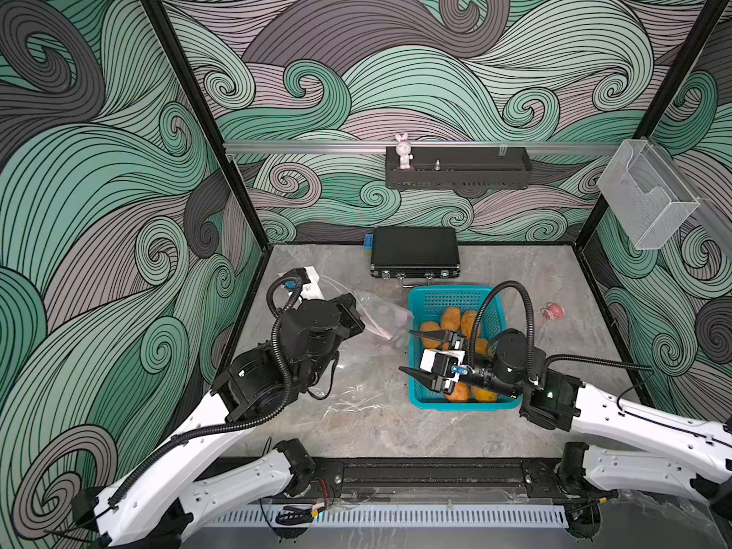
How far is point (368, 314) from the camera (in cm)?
61.6
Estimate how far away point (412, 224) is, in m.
1.22
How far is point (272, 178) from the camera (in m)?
1.08
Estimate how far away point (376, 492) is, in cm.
73.7
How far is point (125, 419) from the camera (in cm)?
66.7
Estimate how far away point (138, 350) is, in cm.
70.4
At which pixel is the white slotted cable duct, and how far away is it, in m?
(207, 518), 0.495 m
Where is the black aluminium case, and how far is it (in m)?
(391, 246), 1.166 m
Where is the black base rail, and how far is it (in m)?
(363, 477), 0.760 m
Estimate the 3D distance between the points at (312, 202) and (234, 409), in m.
0.86
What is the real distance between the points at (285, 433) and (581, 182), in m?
1.14
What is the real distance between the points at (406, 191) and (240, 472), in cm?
86.8
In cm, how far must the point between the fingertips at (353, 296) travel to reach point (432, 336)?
17.3
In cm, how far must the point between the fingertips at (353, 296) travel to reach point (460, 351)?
22.7
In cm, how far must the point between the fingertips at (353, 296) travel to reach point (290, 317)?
22.8
